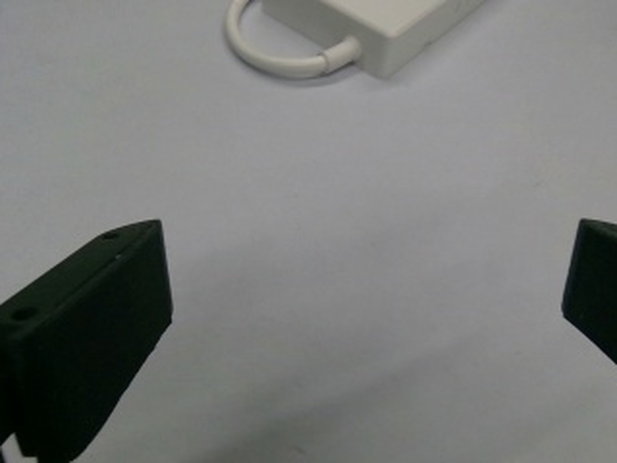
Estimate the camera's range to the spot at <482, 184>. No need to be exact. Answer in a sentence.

The depth is 18 centimeters.

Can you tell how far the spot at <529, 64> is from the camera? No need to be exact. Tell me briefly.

Roughly 23 centimeters from the viewpoint.

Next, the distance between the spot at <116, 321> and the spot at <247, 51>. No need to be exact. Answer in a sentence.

My estimate is 17 centimeters.

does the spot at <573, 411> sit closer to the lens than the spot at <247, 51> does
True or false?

true

